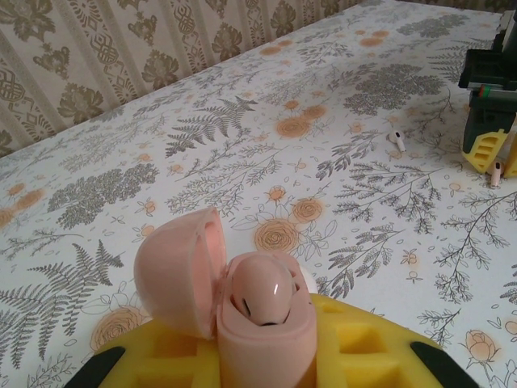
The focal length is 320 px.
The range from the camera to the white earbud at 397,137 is 34 centimeters.
